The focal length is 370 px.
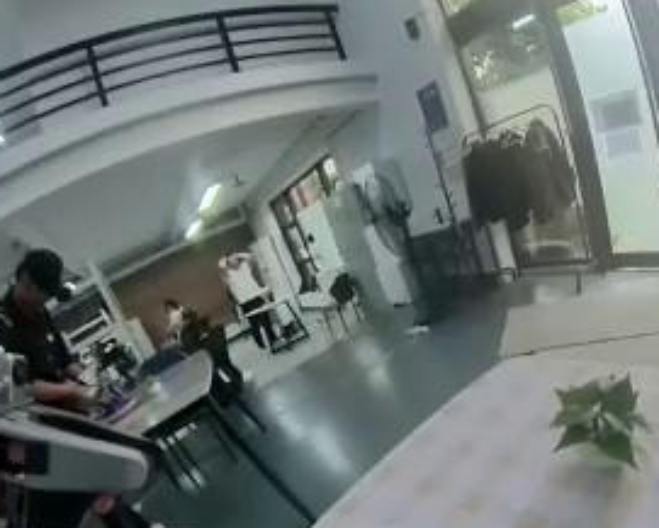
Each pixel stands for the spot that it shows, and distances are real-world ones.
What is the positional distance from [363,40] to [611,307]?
3728 millimetres

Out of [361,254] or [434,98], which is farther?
[361,254]

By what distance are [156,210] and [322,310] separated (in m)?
2.686

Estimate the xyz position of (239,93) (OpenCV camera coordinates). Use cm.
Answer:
(-82.9, -151.6, 336.8)

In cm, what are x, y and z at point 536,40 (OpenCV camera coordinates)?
(159.6, -204.1, 272.7)

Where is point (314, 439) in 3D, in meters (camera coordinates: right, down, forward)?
(-0.123, 0.995, 1.975)

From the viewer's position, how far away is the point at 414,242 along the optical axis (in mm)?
3780

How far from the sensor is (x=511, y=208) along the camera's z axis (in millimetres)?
2886

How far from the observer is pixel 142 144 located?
297.8cm

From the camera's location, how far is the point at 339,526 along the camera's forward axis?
35.3cm

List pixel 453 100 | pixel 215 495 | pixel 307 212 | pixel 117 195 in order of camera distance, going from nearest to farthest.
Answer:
pixel 215 495, pixel 453 100, pixel 117 195, pixel 307 212

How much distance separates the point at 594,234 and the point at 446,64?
2105 millimetres

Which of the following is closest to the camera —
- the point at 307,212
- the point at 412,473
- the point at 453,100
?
the point at 412,473

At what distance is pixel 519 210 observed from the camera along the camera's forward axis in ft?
9.296

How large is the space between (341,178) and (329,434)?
3844 mm

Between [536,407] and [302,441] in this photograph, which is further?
[302,441]

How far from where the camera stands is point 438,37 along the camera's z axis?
3286 mm

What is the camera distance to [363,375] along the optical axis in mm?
2596

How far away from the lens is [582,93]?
2.542m

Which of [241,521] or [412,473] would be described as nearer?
[412,473]

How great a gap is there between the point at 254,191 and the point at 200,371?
4.453m

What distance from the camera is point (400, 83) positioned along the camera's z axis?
3773mm

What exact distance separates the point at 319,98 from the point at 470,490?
399.6cm
